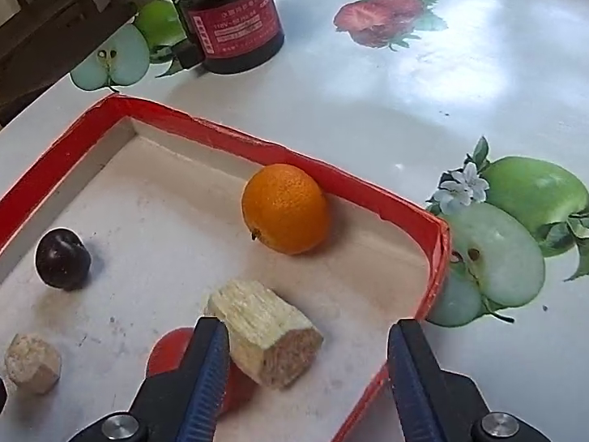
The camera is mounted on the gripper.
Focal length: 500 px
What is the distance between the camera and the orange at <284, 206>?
18.3 cm

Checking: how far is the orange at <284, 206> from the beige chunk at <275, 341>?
5.2 cm

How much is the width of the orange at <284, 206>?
3.2 cm

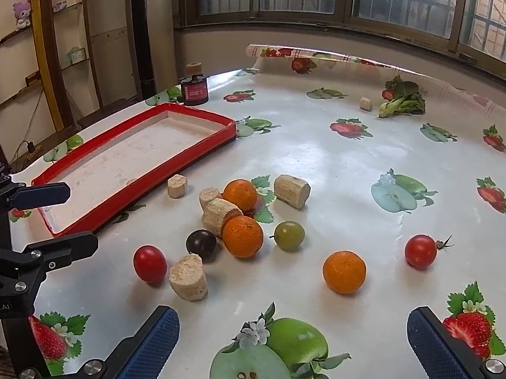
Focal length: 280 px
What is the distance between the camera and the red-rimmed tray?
34.9 cm

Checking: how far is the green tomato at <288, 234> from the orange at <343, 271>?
6.0 cm

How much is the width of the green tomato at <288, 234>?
2.6 cm

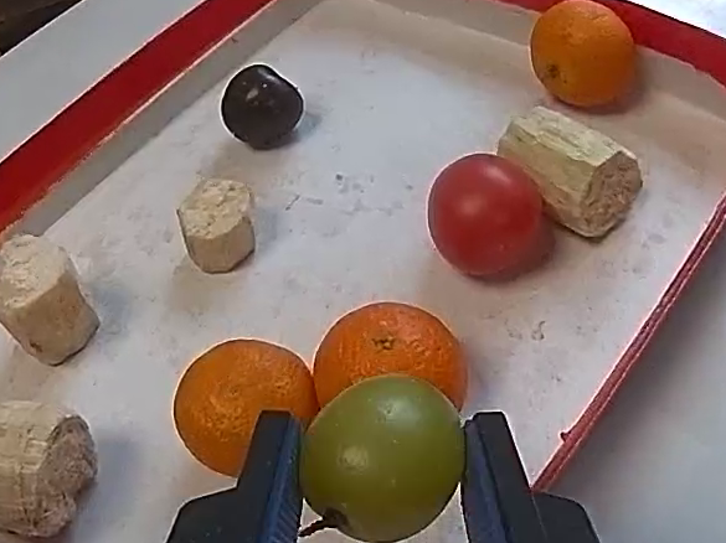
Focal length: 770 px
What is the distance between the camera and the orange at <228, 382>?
17.2 cm

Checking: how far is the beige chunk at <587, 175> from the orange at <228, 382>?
10.6 cm

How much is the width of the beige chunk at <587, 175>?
2.4 cm

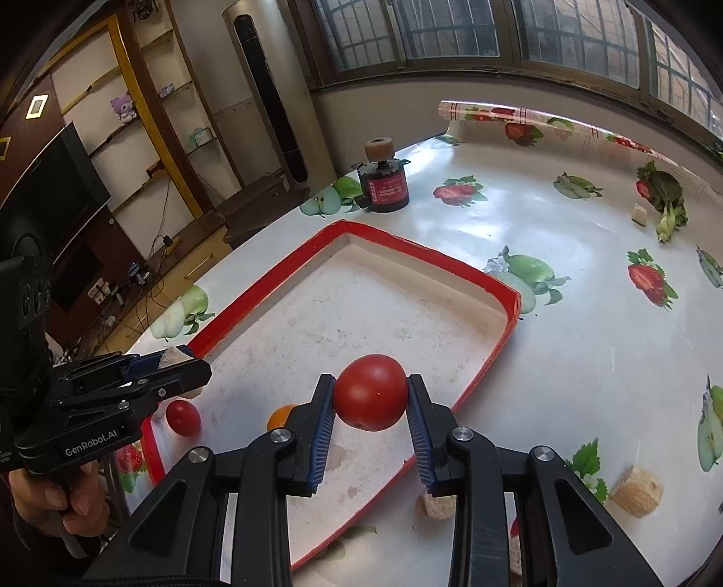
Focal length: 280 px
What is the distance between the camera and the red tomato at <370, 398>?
10.3 cm

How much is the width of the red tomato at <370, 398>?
3.0 cm

